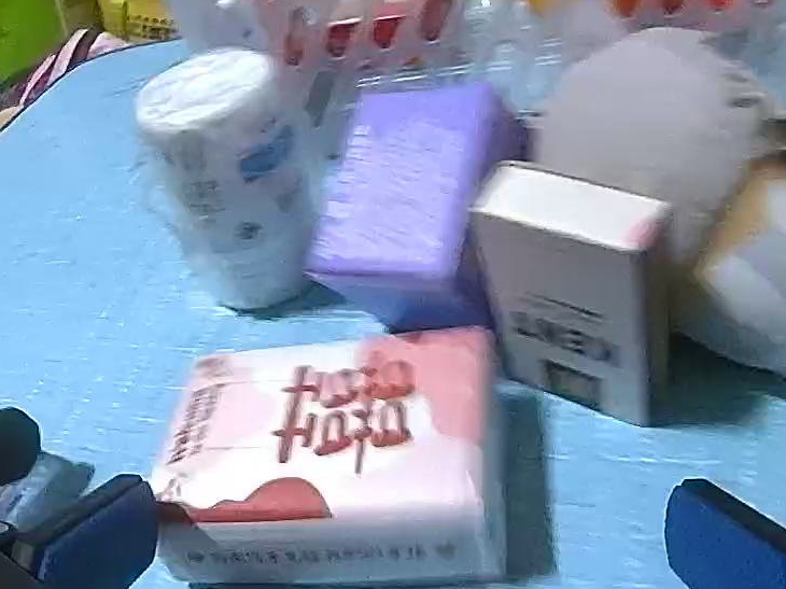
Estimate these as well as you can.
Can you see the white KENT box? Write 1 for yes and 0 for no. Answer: 1
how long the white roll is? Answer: Around 7.4cm.
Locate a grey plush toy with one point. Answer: column 693, row 156
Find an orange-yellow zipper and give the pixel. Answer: I can't find the orange-yellow zipper in this picture.
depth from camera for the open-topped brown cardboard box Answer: There isn't an open-topped brown cardboard box in this view.
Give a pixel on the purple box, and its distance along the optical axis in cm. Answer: column 411, row 199, 17.6cm
